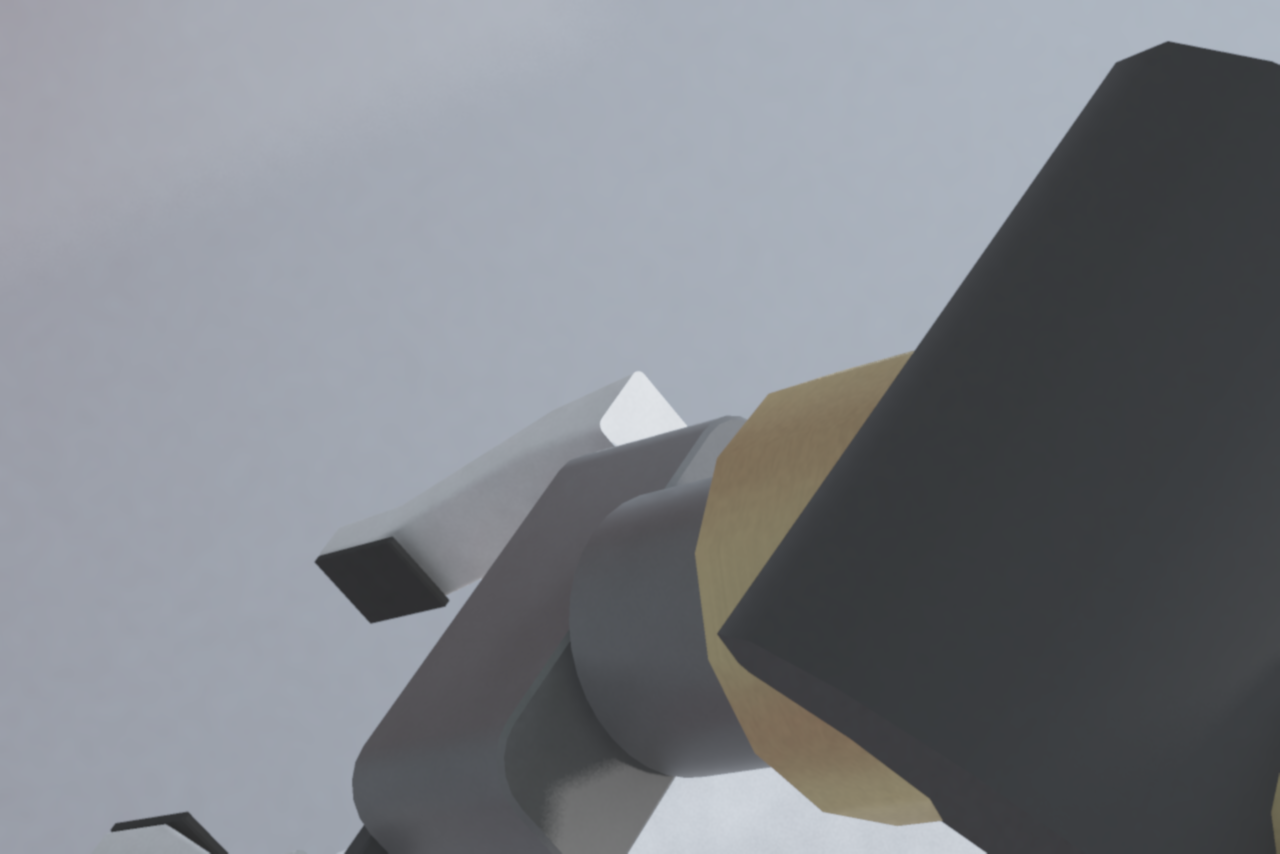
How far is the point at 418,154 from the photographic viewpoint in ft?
5.516

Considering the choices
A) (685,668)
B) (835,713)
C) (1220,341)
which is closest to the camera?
(1220,341)

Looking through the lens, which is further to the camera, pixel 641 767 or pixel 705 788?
pixel 705 788

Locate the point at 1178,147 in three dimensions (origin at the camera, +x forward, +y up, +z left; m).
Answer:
(0.421, 0.040, -0.076)

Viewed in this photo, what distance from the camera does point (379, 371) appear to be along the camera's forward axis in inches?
65.43

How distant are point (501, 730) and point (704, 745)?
0.035m

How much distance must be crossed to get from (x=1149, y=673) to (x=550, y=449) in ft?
0.782

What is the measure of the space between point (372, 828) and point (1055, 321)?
183mm

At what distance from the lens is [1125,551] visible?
15.66 inches

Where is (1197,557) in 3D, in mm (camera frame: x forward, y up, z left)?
(398, -17, -75)

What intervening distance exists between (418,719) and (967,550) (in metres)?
0.158

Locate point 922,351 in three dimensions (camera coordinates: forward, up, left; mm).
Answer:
(446, 11, -42)

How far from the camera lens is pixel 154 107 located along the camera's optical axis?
1.686 m

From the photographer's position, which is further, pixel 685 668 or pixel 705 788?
pixel 705 788

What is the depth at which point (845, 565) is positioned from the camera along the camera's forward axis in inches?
16.46

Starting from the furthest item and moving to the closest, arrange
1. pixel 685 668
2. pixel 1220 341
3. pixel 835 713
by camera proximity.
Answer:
pixel 685 668 → pixel 835 713 → pixel 1220 341

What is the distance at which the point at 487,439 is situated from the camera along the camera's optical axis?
1656 millimetres

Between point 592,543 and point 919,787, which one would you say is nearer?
point 919,787

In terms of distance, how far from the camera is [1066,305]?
16.45 inches

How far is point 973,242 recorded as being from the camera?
65.83 inches

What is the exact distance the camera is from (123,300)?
1.669 m

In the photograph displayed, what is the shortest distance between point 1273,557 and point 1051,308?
0.049 meters
